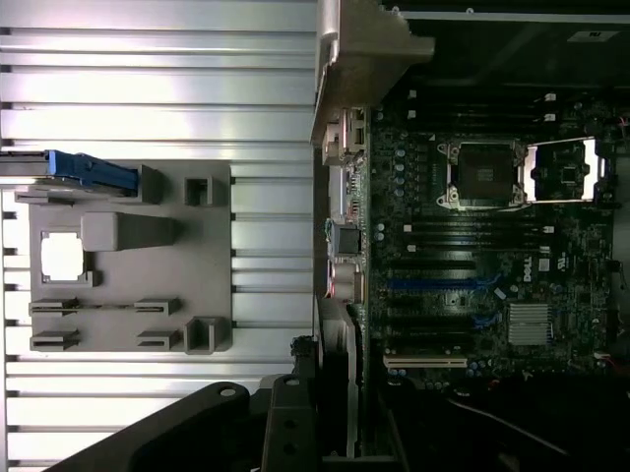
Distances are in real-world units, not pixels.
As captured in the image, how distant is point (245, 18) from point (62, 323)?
38.8cm

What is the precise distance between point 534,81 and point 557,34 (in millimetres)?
117

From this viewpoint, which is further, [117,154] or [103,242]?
[117,154]

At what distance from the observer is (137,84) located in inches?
16.54

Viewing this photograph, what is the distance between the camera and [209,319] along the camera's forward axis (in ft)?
1.366

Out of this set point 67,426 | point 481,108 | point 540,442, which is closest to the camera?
point 540,442

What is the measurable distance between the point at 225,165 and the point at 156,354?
0.225 metres

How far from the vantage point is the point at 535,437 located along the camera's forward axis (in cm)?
8.2

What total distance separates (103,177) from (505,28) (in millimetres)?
328

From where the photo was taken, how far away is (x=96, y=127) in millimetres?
422

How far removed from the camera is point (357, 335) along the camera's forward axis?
0.131 m

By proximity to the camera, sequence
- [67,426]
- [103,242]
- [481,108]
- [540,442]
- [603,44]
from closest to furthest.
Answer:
[540,442]
[103,242]
[603,44]
[481,108]
[67,426]

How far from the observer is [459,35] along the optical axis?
0.930ft

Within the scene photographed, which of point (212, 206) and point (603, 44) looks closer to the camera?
point (603, 44)

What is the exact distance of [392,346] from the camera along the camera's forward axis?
413 millimetres

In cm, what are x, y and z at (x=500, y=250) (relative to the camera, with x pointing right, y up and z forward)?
(19.8, -1.0, 41.0)

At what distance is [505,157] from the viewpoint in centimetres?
40.5

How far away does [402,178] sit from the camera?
401mm

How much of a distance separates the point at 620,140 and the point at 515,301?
8.13 inches

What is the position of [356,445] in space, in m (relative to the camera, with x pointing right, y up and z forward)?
(0.013, -0.065, 0.121)

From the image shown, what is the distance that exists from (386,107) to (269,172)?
141 millimetres

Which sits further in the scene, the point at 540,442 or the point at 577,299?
the point at 577,299

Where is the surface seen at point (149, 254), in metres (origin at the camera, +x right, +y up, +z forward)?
(-0.180, -0.015, 0.422)
